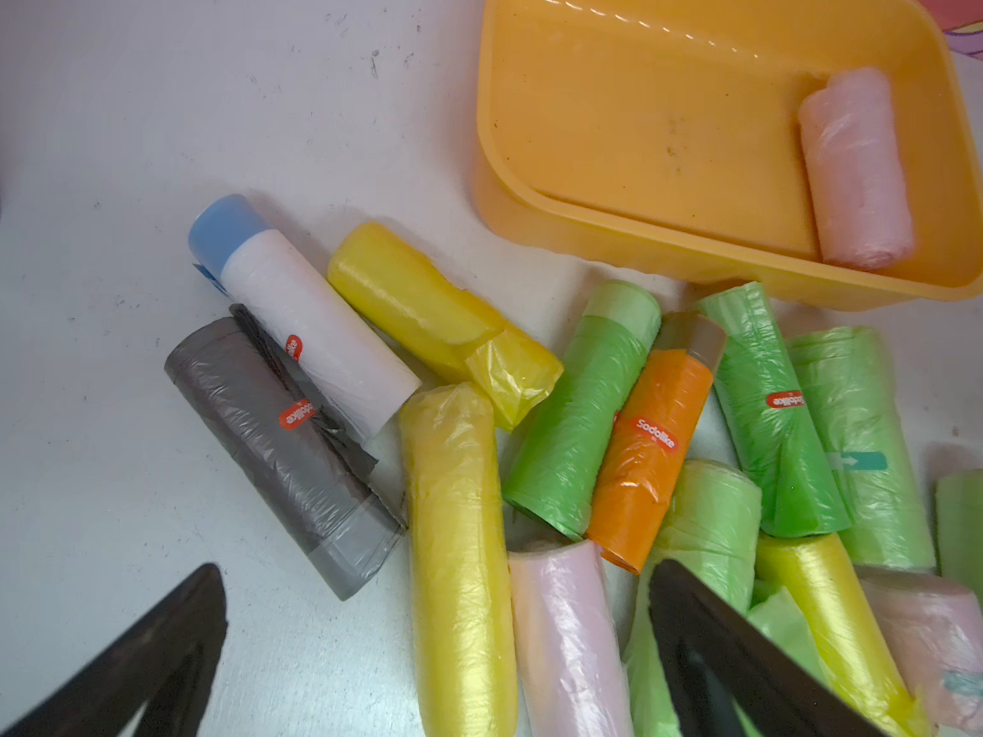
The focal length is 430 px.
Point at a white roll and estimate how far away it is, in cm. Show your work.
Pixel: (244, 252)
Opposite edges: (204, 212), (394, 413)
Size in the image = √((394 − 204)² + (413 − 212)²) = 277 px
Real size ≈ 14.6 cm
Distance = focal length × real size / size in the image = 430 × 14.6 / 277 = 22.7 cm
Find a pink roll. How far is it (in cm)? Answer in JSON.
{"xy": [863, 220], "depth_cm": 31.3}
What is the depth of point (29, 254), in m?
0.250
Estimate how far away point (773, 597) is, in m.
0.228
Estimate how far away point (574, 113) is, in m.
0.335
